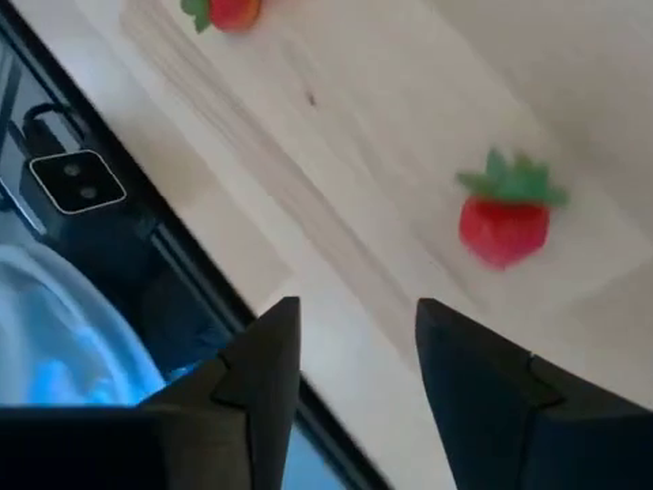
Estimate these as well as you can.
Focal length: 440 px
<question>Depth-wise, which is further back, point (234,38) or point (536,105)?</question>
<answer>Point (234,38).</answer>
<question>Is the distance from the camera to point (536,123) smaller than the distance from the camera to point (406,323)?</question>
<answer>Yes.</answer>
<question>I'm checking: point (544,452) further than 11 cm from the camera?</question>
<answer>No.</answer>
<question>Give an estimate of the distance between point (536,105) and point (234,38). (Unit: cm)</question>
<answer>14.6 cm.</answer>
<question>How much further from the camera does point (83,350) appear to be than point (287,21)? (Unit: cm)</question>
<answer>47.4 cm.</answer>
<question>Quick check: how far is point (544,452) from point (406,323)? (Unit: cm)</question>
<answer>16.5 cm.</answer>
